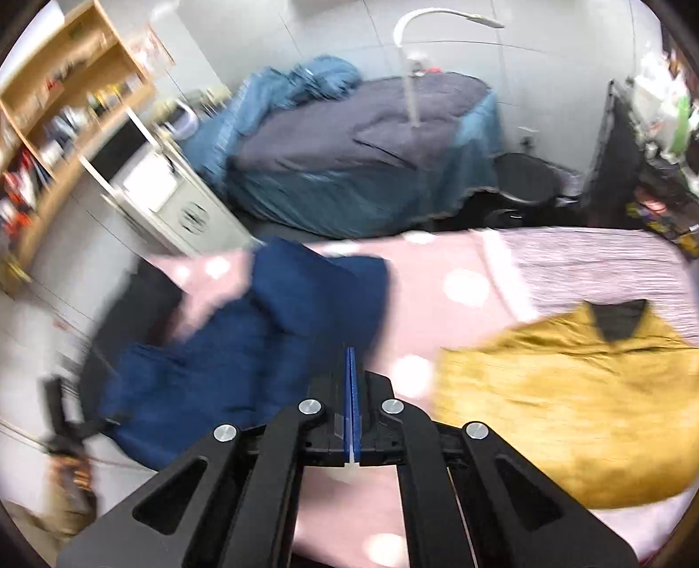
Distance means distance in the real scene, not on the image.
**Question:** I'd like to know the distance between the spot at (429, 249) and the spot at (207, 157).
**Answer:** The distance is about 57.3 inches.

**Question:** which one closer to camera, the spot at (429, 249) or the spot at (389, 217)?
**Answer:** Going with the spot at (429, 249).

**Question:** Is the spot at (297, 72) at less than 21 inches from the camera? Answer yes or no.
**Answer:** no

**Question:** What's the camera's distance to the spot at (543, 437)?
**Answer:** 10.6 inches, roughly.

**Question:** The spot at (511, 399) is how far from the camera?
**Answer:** Its depth is about 13.4 inches.

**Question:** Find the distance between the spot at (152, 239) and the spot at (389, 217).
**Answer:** approx 51.9 inches

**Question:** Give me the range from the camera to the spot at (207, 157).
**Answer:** Close to 53.2 inches.

